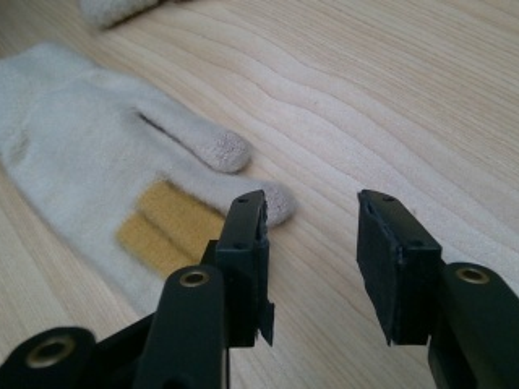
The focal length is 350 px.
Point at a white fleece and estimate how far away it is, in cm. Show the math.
Pixel: (62, 114)
Opposite edges: (56, 229), (176, 102)
Span in the image = sqrt((176 - 56)^2 + (229 - 102)^2) = 175 px
True span: about 9.2 cm
Distance = focal length * true span / span in the image = 350 * 9.2 / 175 = 18.4 cm
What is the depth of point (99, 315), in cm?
15.7
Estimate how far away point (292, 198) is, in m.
0.166
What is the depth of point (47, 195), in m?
0.190
